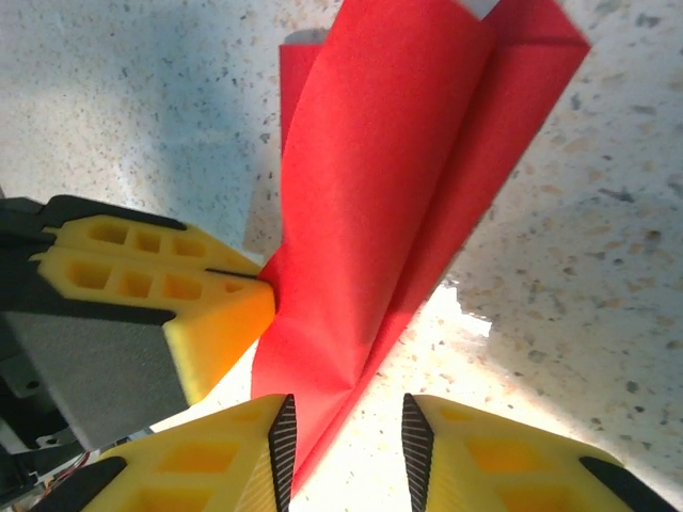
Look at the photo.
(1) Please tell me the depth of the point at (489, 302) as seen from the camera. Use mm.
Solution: 96
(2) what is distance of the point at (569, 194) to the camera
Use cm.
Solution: 7.7
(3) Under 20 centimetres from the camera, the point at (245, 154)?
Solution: Yes
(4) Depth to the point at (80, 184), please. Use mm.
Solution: 269
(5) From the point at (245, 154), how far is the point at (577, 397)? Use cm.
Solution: 11.7
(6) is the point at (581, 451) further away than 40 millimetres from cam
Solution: Yes
